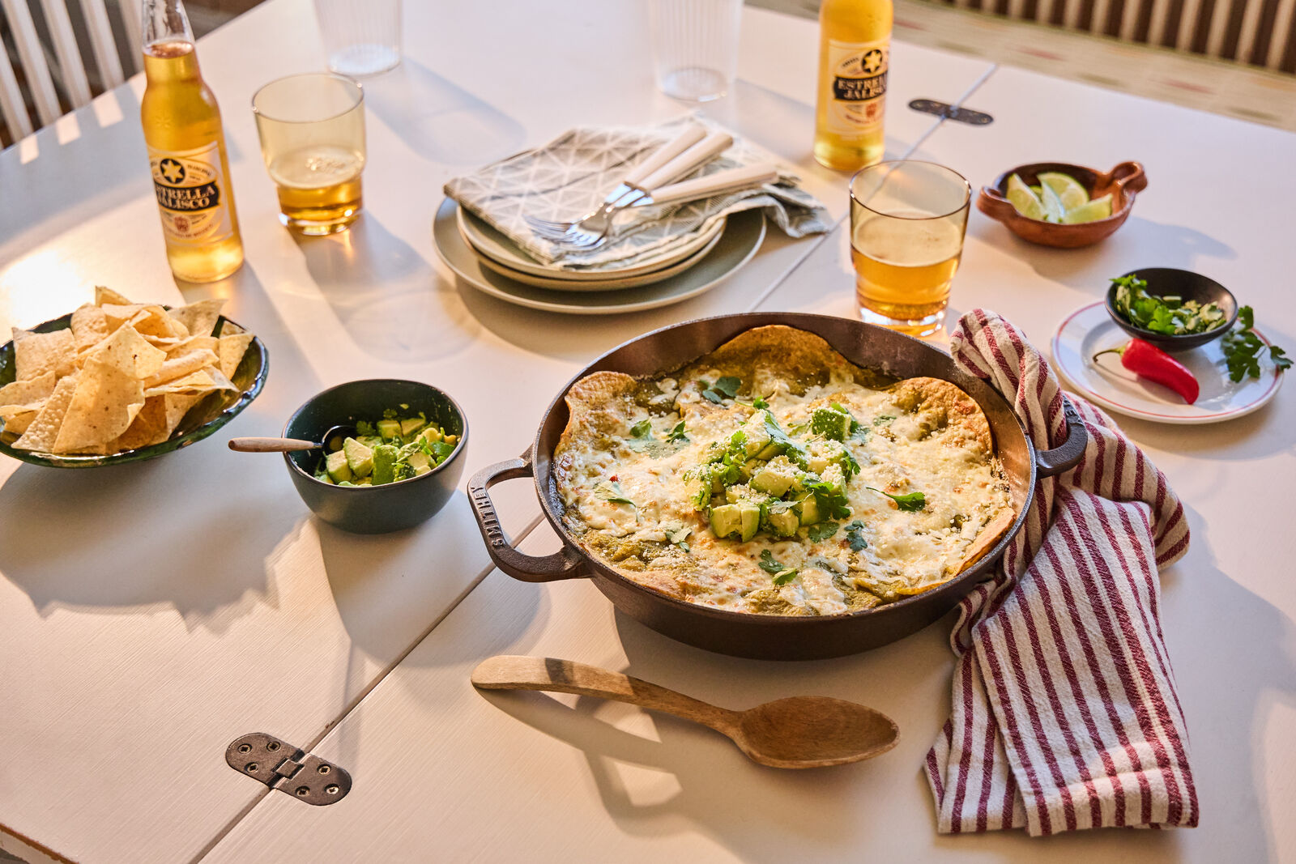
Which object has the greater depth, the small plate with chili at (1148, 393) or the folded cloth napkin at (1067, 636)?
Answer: small plate with chili
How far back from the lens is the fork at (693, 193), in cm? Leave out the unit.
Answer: 141
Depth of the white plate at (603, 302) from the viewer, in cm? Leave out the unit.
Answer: 135
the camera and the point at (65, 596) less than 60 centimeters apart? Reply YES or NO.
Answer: NO
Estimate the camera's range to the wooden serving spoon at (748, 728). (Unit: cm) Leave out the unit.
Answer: 98
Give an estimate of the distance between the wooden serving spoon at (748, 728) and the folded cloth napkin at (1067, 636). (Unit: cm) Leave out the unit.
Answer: 20
